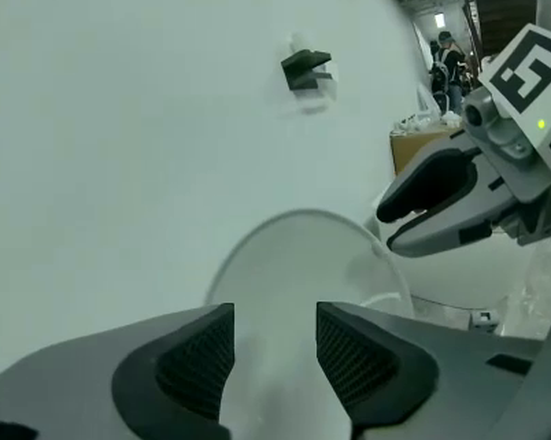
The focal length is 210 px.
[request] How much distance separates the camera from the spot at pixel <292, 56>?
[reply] 507 millimeters
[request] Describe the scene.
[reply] Two grey grippers with black finger pads are over a white surface, one seen at the bottom and another at the right. A pale round object lies between the lower gripper's fingers, and a small black item sits further up. In the background at the top right, there is a person near a cardboard box and some clear plastic.
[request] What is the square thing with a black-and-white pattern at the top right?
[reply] A fiducial marker tag
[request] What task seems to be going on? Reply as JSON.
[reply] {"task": "unclear; possibly handling items on a white table with two grippers"}
